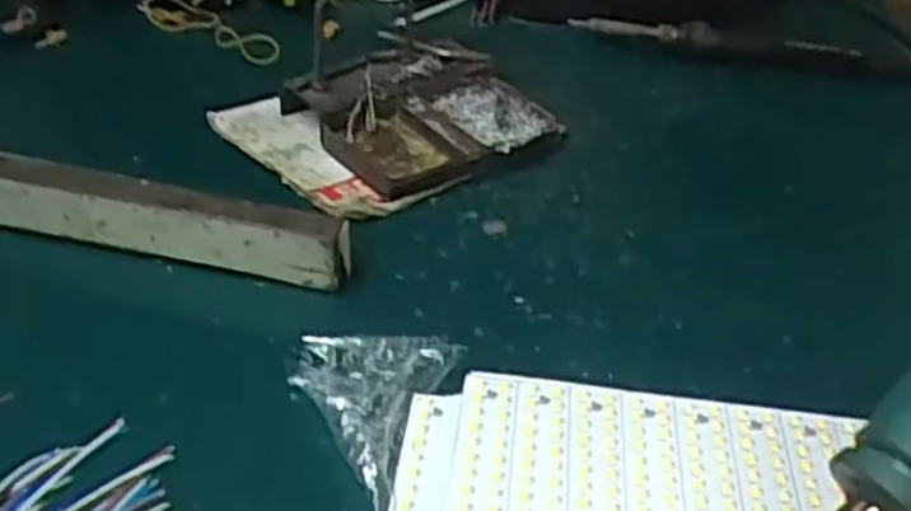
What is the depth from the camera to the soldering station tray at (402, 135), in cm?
49.9
